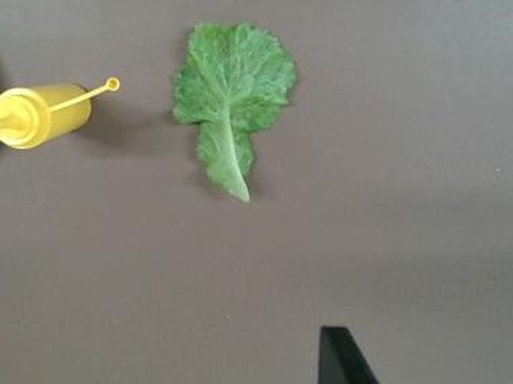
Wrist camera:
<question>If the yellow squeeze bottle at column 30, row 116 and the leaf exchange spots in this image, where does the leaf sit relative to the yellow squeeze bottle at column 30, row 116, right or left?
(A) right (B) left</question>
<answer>B</answer>
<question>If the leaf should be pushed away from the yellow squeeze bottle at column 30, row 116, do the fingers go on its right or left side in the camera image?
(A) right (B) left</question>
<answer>B</answer>
